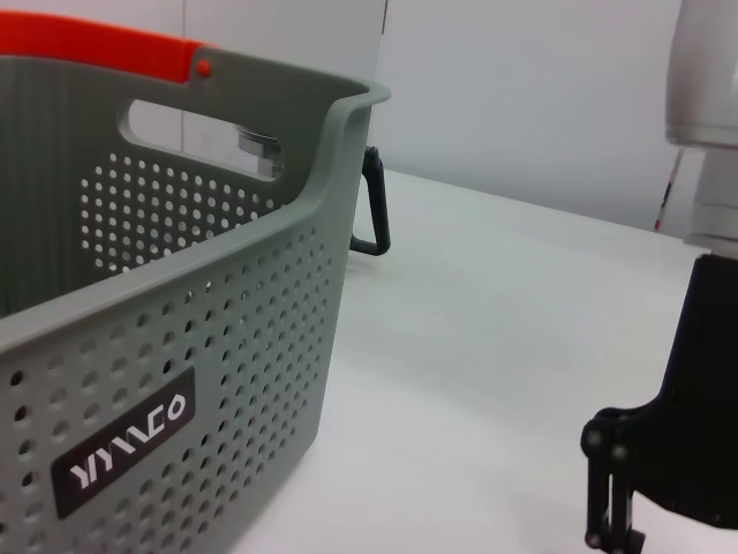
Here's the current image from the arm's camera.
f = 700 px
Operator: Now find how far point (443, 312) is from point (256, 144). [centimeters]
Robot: Straight line: 20 centimeters.
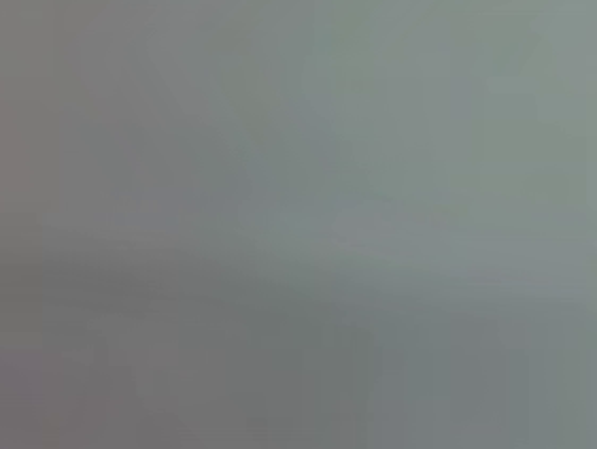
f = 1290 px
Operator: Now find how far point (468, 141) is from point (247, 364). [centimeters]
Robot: Straight line: 5 centimeters.
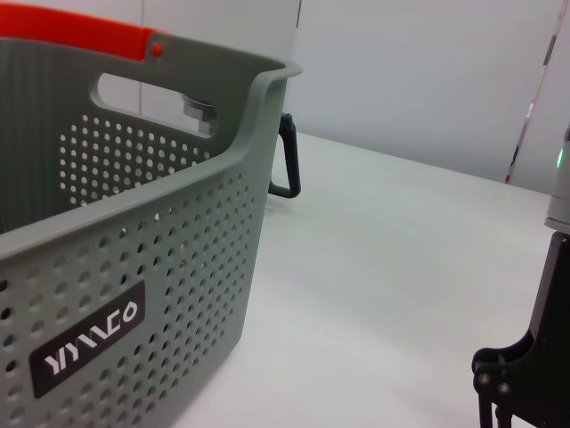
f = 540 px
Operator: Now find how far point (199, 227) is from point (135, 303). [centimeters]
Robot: Straight line: 5 centimeters.
